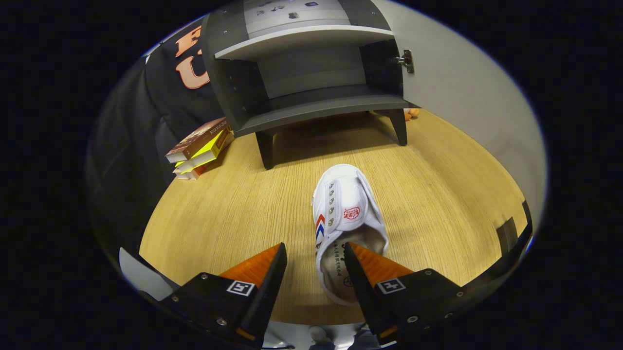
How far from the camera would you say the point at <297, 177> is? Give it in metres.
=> 0.286 metres
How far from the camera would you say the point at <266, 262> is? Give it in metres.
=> 0.108 metres
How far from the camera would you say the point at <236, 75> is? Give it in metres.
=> 0.222 metres
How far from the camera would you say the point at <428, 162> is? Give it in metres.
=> 0.250 metres
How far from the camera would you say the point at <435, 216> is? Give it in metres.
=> 0.172 metres
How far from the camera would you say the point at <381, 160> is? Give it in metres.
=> 0.279 metres
